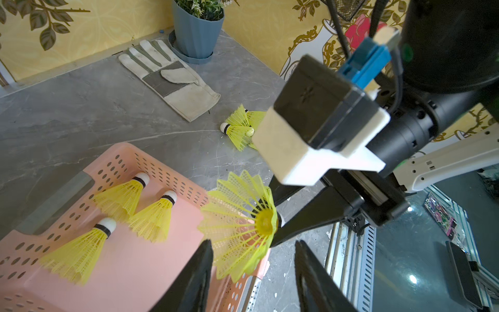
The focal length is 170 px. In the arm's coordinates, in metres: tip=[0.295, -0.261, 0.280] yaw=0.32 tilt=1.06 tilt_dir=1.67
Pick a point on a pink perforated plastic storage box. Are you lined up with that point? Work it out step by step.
Pink perforated plastic storage box: at (137, 269)
Spot straight below the gripper: (195, 260)
Gap right in the picture ≈ -0.087 m
Gap up in the picture ≈ -0.011 m
Picture right, in the arm's axes = (cos(yaw), sin(yaw)) = (cos(0.32), sin(0.32)) = (0.949, 0.315)
Picture up, in the arm's axes = (-sin(yaw), cos(yaw)) = (-0.315, 0.949)
Move = gap right × picture right + gap up × picture up = -0.087 × (0.949, 0.315) + (-0.011) × (-0.315, 0.949) = (-0.079, -0.038) m
Target = tip + move = (0.295, -0.261) + (-0.079, -0.038) = (0.216, -0.299) m
Distance to move = √((-0.079)² + (-0.038)²) = 0.088 m
Lined up (within 0.02 m)? 0.088 ≥ 0.02, so no
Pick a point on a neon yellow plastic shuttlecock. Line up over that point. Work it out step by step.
Neon yellow plastic shuttlecock: at (71, 261)
Spot straight below the gripper: (195, 260)
Gap right in the picture ≈ -0.156 m
Gap up in the picture ≈ -0.003 m
Picture right, in the arm's axes = (cos(yaw), sin(yaw)) = (cos(0.32), sin(0.32)) = (0.949, 0.315)
Picture up, in the arm's axes = (-sin(yaw), cos(yaw)) = (-0.315, 0.949)
Move = gap right × picture right + gap up × picture up = -0.156 × (0.949, 0.315) + (-0.003) × (-0.315, 0.949) = (-0.147, -0.052) m
Target = tip + move = (0.295, -0.261) + (-0.147, -0.052) = (0.148, -0.313) m
Distance to move = √((-0.147)² + (-0.052)²) = 0.156 m
Lined up already (within 0.02 m)? 0.156 ≥ 0.02, so no
